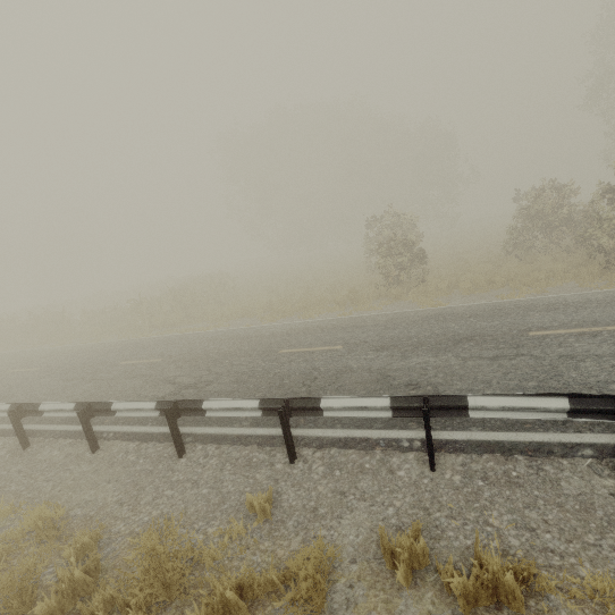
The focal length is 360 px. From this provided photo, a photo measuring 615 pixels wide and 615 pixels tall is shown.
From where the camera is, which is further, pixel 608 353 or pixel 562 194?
pixel 562 194

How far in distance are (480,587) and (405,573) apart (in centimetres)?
60

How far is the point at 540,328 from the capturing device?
7.76m

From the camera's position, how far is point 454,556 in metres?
3.31

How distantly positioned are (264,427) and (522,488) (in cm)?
378

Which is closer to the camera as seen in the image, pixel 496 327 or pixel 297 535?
pixel 297 535

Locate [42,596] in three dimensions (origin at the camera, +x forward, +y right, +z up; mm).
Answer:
(3758, -2834, -3091)

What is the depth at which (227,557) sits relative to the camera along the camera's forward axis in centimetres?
379

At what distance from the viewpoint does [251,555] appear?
376 centimetres

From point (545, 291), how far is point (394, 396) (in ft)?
30.8

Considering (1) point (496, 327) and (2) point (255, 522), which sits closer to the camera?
(2) point (255, 522)

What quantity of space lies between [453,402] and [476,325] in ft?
16.4

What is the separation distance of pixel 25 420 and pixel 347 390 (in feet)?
25.7

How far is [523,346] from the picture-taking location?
7.01 m

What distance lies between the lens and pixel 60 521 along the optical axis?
492 cm

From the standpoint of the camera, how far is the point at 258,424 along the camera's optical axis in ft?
20.3

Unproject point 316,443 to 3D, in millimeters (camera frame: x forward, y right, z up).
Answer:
(5451, 135, -2070)

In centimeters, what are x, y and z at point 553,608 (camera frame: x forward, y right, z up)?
(272, 192, -235)

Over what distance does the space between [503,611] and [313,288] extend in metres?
18.2

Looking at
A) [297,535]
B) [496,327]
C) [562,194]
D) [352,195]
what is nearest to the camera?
[297,535]

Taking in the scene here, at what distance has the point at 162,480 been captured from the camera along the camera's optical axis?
541 centimetres

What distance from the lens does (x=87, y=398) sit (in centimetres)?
911

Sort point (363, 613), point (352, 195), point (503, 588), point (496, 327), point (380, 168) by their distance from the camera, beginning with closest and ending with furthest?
point (503, 588) < point (363, 613) < point (496, 327) < point (380, 168) < point (352, 195)
